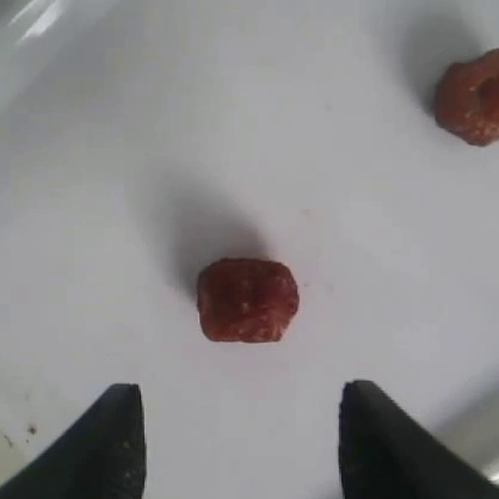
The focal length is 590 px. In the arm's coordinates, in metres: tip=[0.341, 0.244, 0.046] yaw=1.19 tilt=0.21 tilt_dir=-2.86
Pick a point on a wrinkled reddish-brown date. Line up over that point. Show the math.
Wrinkled reddish-brown date: pixel (247, 297)
Spot straight below the gripper: (260, 352)
Gap right in the picture ~ -0.004 m
Gap up in the picture ~ 0.017 m
Picture right, in the arm's axes = (cos(yaw), sin(yaw)) = (cos(1.19), sin(1.19)) = (0.372, 0.928)
Picture up, in the arm's axes = (-sin(yaw), cos(yaw)) = (-0.928, 0.372)
Move = gap right * picture right + gap up * picture up = -0.004 * (0.372, 0.928) + 0.017 * (-0.928, 0.372) = (-0.017, 0.003) m
Goal = tip + move = (0.341, 0.244) + (-0.017, 0.003) = (0.324, 0.247) m
Length of the move = sqrt((-0.017)**2 + 0.003**2) = 0.017 m
Lined up to begin with (within 0.02 m)? 0.017 < 0.02, so yes
